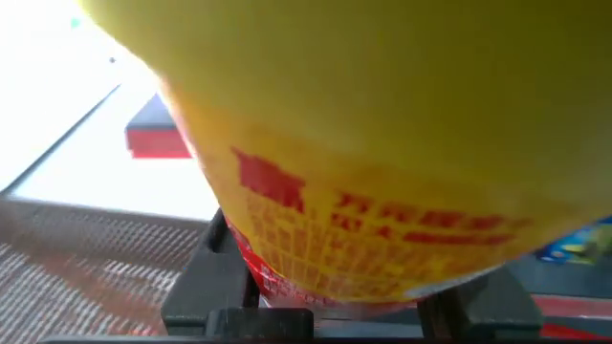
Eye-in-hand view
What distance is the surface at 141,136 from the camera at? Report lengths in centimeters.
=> About 42.9 centimeters.
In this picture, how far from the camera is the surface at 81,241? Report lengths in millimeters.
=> About 405 millimeters.
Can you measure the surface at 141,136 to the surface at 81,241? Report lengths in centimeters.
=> About 15.6 centimeters.
